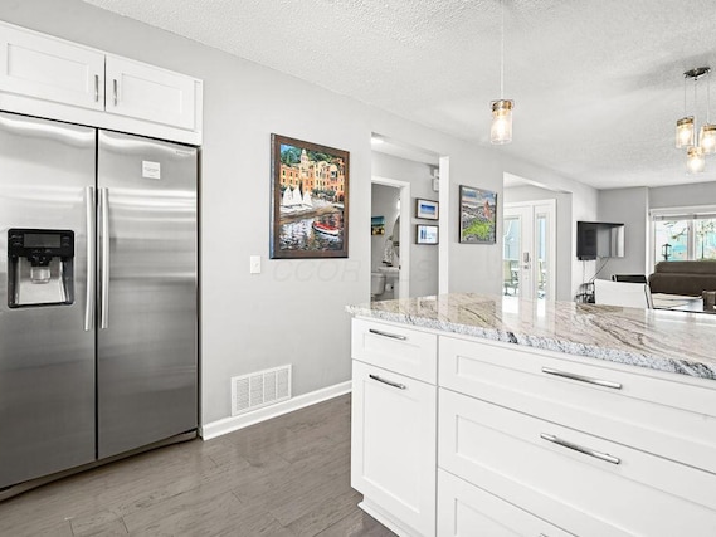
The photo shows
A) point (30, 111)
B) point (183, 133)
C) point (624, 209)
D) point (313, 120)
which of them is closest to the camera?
point (30, 111)

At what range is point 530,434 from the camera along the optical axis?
1.25 m

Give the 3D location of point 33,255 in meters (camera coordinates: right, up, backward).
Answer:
(-1.54, 0.06, -1.94)

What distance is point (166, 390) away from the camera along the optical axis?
2.39 metres

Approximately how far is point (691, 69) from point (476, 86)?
1425 millimetres

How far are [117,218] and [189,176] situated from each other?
479 mm

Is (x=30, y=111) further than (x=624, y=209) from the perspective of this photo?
No

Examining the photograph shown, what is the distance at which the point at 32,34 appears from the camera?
194 centimetres

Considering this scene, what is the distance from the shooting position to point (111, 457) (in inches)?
87.3

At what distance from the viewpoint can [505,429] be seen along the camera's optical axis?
1310 millimetres

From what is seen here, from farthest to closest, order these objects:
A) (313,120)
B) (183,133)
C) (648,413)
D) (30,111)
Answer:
(313,120) > (183,133) > (30,111) > (648,413)

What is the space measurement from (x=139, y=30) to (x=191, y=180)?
87 centimetres

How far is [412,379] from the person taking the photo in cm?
159

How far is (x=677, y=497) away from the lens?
0.99 meters

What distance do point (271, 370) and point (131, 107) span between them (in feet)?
6.06

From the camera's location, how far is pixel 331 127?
3.31m

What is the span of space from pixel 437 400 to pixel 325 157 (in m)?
2.24

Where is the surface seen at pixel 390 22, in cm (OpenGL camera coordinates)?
(18, 140, -236)

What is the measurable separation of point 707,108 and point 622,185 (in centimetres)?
458

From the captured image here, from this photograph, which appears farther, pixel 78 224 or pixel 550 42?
pixel 550 42

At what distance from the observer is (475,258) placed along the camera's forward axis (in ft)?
16.2

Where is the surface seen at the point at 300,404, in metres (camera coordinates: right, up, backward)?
(-0.43, -1.02, -3.09)

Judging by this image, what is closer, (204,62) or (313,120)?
(204,62)
